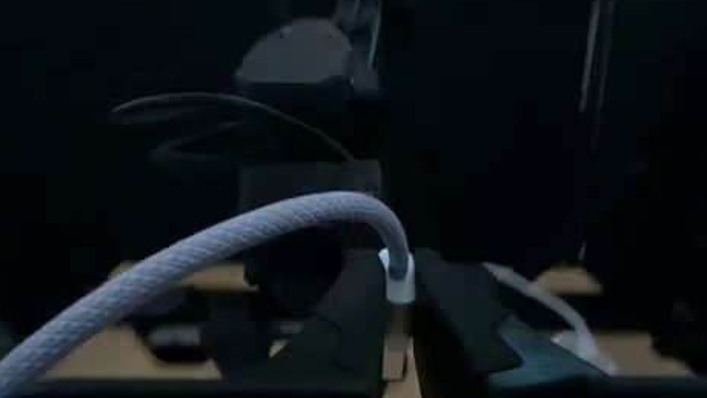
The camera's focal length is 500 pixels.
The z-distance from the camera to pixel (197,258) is 7.4 cm.
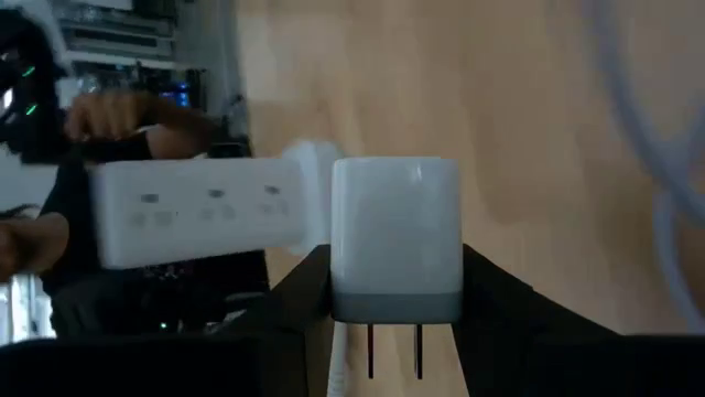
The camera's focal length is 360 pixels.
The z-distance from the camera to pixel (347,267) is 8.1 cm.
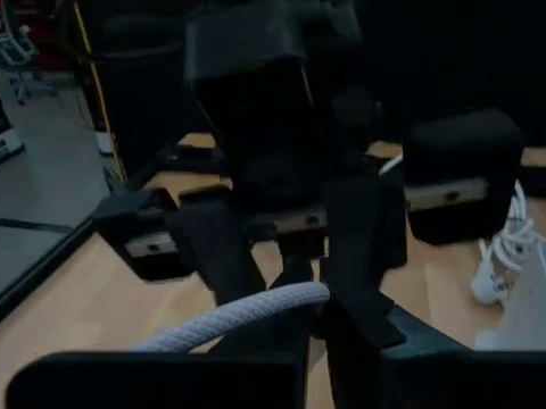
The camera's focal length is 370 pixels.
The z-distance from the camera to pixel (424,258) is 49.1 cm.
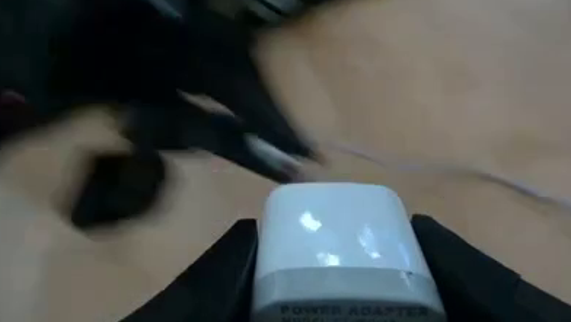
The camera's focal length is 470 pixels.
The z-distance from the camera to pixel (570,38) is 41.6 cm.
